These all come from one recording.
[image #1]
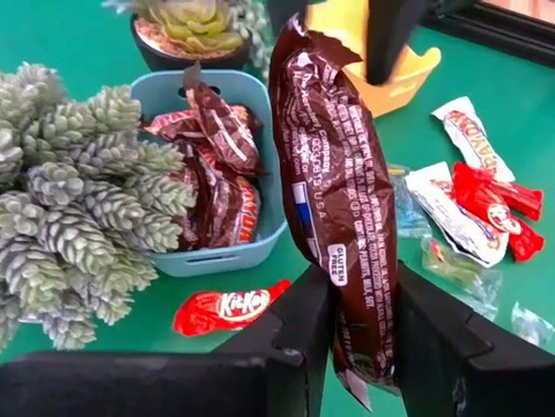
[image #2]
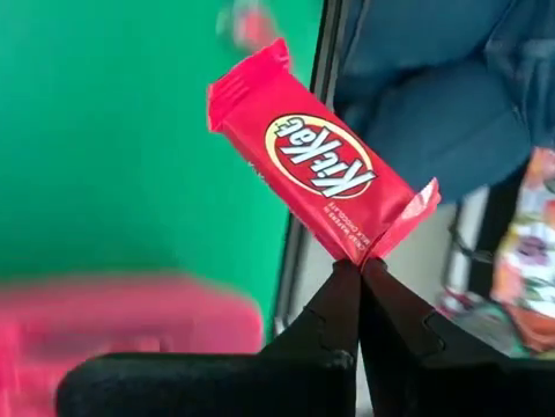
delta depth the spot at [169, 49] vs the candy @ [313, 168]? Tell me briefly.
My estimate is 109 millimeters.
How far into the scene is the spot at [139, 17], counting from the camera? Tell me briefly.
Looks like 209 millimeters.
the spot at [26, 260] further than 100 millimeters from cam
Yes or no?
yes
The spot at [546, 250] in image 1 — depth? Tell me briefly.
The camera is 305 millimeters from the spot at [546, 250] in image 1.
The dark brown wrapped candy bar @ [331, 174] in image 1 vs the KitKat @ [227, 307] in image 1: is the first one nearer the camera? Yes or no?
yes
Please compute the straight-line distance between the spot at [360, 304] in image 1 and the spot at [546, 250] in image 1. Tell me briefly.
310 millimeters
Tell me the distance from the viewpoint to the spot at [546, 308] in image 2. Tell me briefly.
Somewhere near 1564 millimeters.
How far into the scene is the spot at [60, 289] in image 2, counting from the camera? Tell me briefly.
208 millimeters from the camera.
